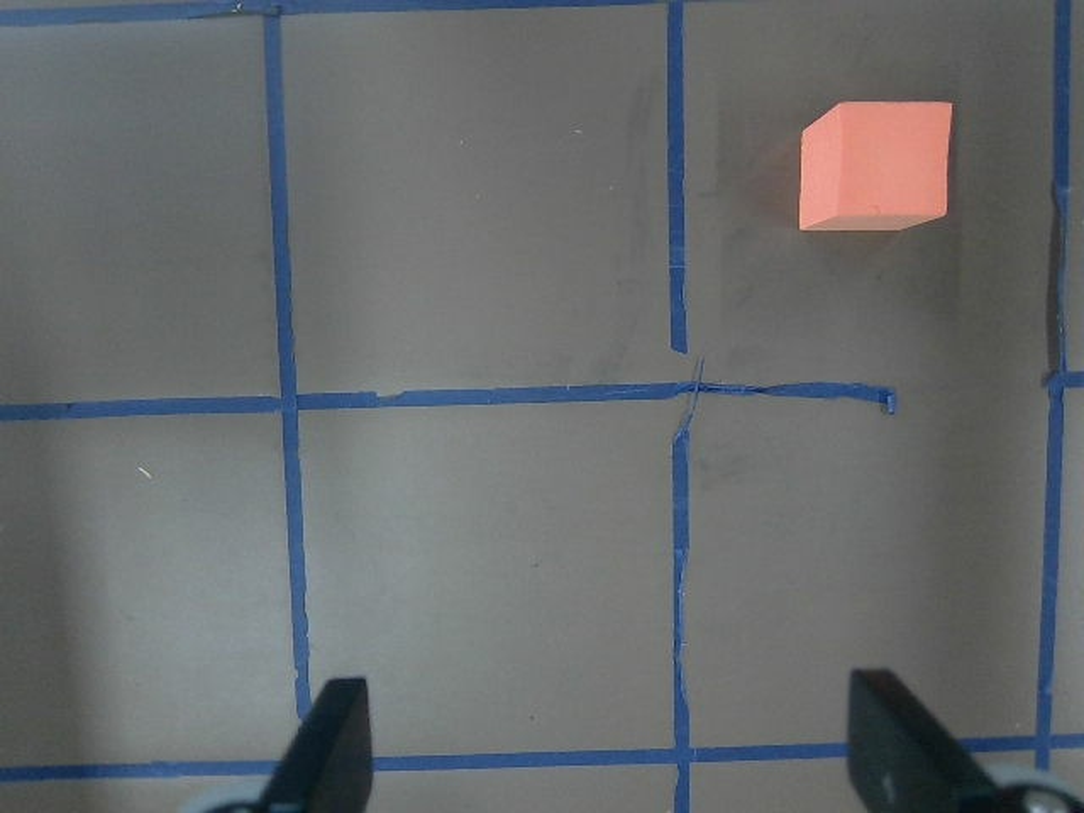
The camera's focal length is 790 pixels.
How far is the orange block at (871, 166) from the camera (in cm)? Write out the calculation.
Real size ≈ 8.1 cm
Edges: (800, 166), (947, 166)
Size in pixels = 947 − 800 = 147 px
Distance from the camera = focal length × real size / size in pixels = 790 × 8.1 / 147 = 43.5 cm
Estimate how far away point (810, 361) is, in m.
0.486
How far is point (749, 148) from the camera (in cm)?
47.5
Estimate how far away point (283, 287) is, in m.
0.480
